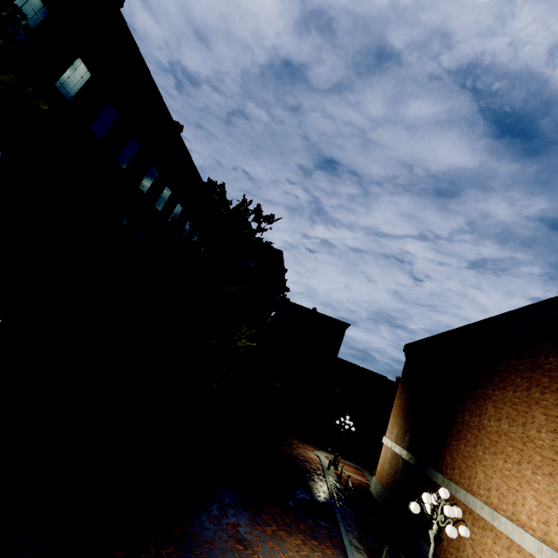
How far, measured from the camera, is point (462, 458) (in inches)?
444

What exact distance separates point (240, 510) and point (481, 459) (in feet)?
29.6

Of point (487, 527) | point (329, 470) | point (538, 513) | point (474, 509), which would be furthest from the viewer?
point (329, 470)

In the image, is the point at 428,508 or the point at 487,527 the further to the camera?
the point at 487,527

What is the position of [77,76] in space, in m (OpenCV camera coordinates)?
(-6.84, -6.87, 9.46)

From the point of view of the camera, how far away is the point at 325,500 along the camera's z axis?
14258mm

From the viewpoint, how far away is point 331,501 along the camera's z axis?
1427cm

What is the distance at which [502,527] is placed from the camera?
327 inches

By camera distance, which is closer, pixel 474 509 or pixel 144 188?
pixel 474 509

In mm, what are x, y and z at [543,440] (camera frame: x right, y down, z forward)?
(7721, 4719, 8141)

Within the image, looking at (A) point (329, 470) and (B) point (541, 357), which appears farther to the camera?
(A) point (329, 470)

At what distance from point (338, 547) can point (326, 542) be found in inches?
20.3

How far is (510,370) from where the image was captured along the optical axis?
1041 cm

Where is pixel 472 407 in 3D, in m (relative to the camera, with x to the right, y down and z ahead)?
(8.18, 5.45, 11.82)

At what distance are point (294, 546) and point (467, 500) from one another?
641cm

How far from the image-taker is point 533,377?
9297 mm

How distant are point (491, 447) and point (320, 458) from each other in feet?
48.8

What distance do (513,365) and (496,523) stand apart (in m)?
5.07

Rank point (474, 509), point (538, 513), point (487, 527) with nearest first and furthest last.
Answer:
point (538, 513) → point (487, 527) → point (474, 509)

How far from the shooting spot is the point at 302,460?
19.6 meters

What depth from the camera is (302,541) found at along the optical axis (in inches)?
384

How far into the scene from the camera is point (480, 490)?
32.0ft

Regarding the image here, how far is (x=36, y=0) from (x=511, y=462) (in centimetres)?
1983
